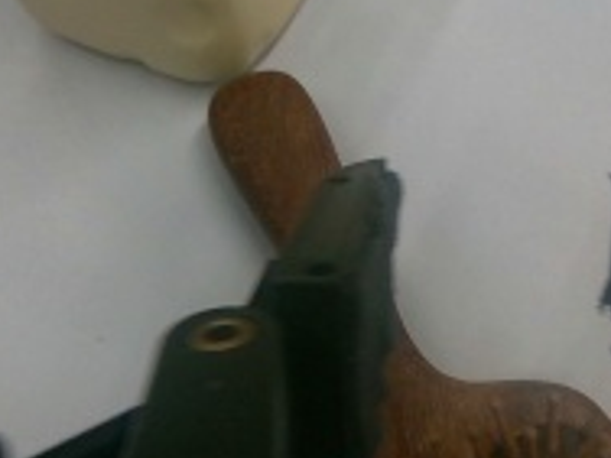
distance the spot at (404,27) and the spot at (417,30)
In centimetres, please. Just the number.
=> 0.4
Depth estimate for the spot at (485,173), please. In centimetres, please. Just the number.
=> 20.3
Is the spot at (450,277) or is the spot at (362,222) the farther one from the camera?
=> spot at (450,277)
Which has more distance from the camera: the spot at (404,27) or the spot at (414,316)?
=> spot at (404,27)
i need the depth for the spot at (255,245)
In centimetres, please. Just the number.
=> 20.3
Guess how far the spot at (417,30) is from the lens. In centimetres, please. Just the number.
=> 22.8
